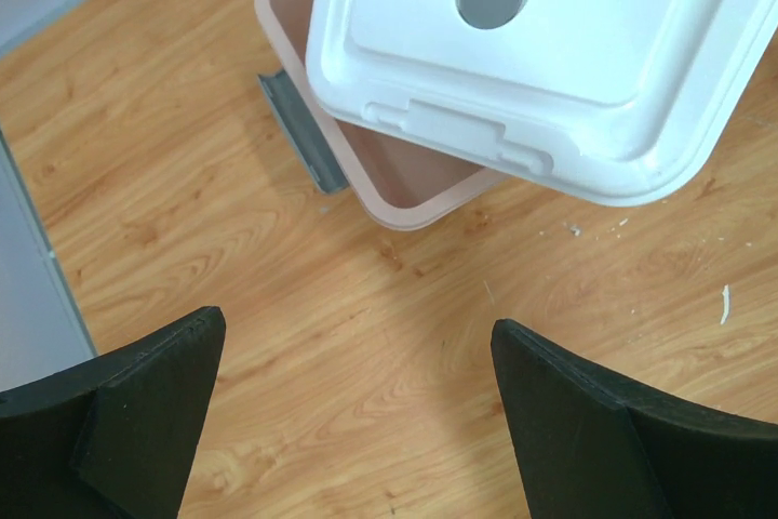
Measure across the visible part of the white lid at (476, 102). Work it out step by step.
Actual size ~ 18.9 cm
Edges: (320, 102), (736, 102)
Apparent size = 736 - 320 = 416 px
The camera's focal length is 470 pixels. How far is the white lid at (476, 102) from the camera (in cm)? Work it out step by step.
Depth = focal length * actual size / apparent size = 470 * 18.9 / 416 = 21.4 cm
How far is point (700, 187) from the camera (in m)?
0.401
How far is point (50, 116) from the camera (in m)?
0.516
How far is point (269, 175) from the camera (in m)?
0.469
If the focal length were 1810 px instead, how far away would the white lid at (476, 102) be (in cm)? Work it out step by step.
Depth = focal length * actual size / apparent size = 1810 * 18.9 / 416 = 82.2 cm
